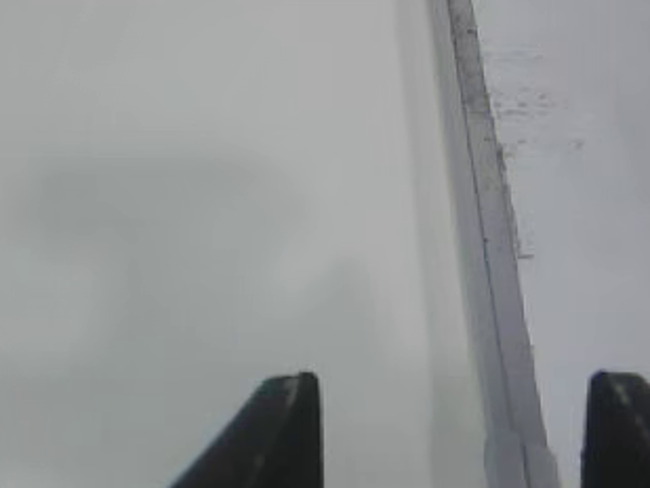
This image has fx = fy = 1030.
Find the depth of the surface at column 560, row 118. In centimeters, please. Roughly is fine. Approximately 39cm
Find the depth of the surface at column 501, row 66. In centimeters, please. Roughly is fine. Approximately 41cm
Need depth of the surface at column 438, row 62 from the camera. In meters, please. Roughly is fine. Approximately 0.43m
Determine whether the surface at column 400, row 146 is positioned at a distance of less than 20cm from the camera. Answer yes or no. No
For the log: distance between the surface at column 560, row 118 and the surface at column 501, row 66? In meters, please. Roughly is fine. Approximately 0.04m
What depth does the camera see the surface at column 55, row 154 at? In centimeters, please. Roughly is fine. Approximately 41cm
